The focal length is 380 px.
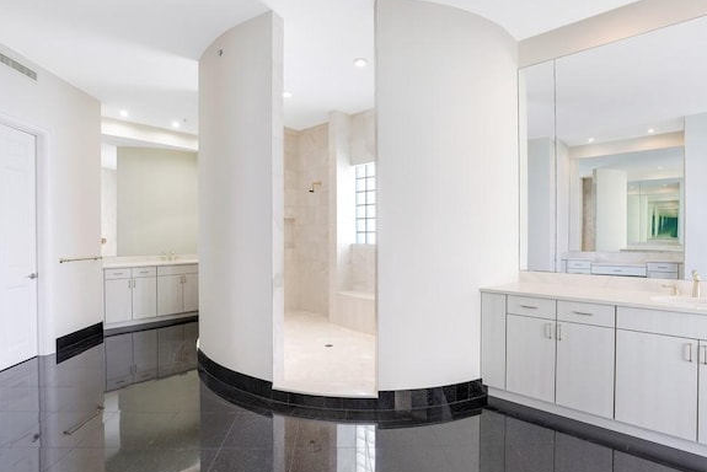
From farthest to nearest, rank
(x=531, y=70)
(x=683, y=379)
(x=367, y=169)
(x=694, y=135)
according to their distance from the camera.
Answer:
(x=367, y=169) > (x=531, y=70) > (x=694, y=135) > (x=683, y=379)

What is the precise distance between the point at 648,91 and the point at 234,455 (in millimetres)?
4079

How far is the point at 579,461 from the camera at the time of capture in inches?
89.3

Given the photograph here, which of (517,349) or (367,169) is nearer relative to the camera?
(517,349)

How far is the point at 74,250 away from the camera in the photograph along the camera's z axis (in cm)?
446

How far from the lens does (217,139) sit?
347 centimetres

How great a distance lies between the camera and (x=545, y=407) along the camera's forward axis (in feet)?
9.38

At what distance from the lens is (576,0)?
9.59 feet

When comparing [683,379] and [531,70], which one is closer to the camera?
[683,379]

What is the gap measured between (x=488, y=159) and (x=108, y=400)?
12.1 feet

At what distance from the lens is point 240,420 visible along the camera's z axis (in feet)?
8.77

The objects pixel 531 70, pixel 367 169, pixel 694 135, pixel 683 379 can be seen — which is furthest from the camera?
pixel 367 169

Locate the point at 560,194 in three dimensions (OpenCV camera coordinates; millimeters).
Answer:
(1868, -373, 3478)

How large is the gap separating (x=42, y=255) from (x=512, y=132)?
194 inches

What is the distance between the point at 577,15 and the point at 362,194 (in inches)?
130

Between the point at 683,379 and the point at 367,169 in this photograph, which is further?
the point at 367,169

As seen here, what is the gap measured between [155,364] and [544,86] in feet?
15.4

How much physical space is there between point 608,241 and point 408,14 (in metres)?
2.46

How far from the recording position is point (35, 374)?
3503 millimetres

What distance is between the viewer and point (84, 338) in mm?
4620

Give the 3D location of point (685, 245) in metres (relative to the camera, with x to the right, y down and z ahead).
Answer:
(2.46, 0.07, 2.86)

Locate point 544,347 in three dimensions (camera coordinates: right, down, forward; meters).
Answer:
(1.42, 0.83, 2.84)

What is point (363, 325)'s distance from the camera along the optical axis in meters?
4.97
